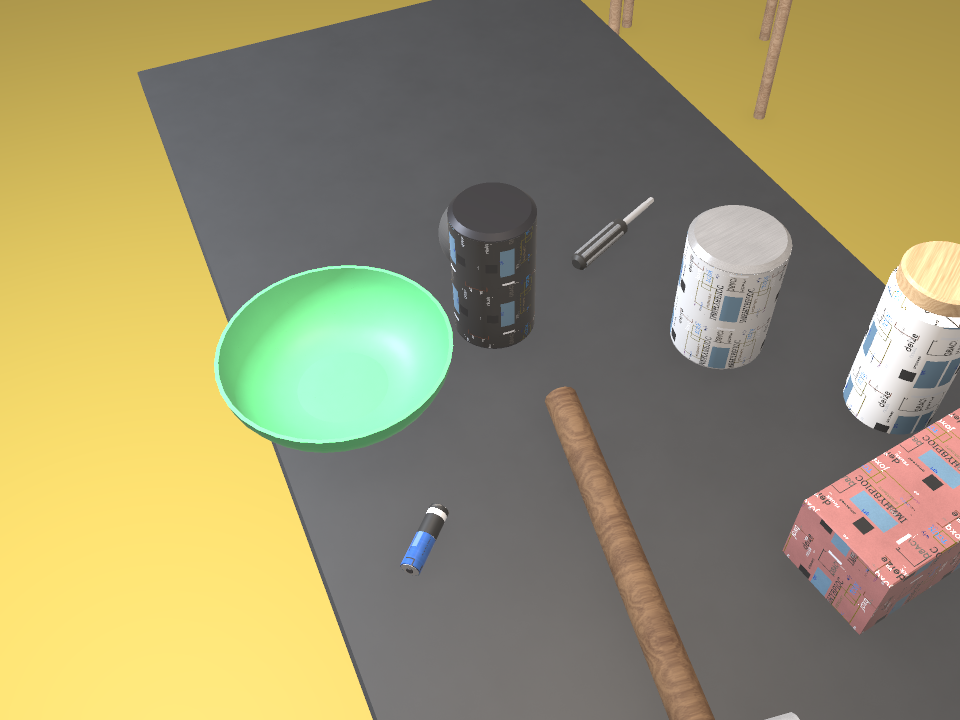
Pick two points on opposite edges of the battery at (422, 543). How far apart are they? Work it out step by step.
Physical size: about 5.1 cm
Endpoints: (408, 573), (440, 505)
Apparent size = sqrt((440 - 408)^2 + (573 - 505)^2) = 75 px
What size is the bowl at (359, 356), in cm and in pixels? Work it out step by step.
Physical size: about 17.6 cm
Endpoints: (214, 368), (452, 350)
Apparent size = sqrt((452 - 214)^2 + (368 - 350)^2) = 239 px
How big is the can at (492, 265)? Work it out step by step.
Physical size: about 13.2 cm
Endpoints: (492, 182), (492, 348)
Apparent size = 348 - 182 = 166 px
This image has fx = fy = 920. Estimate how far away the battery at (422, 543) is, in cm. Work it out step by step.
Depth = focal length * physical size / apparent size = 920 * 5.1 / 75 = 62.6 cm
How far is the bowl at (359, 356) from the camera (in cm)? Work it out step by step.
Depth = focal length * physical size / apparent size = 920 * 17.6 / 239 = 67.7 cm
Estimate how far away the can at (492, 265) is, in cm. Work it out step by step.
Depth = focal length * physical size / apparent size = 920 * 13.2 / 166 = 73.2 cm
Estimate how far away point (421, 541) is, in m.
0.615
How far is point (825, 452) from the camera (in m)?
0.670
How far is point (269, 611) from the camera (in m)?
1.467
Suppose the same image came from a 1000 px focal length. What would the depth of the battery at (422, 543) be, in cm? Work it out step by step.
Depth = focal length * physical size / apparent size = 1000 * 5.1 / 75 = 68.0 cm
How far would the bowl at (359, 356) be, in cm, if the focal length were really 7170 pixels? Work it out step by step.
Depth = focal length * physical size / apparent size = 7170 * 17.6 / 239 = 528.0 cm
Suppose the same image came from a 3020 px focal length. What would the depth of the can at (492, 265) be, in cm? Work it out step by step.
Depth = focal length * physical size / apparent size = 3020 * 13.2 / 166 = 240.1 cm
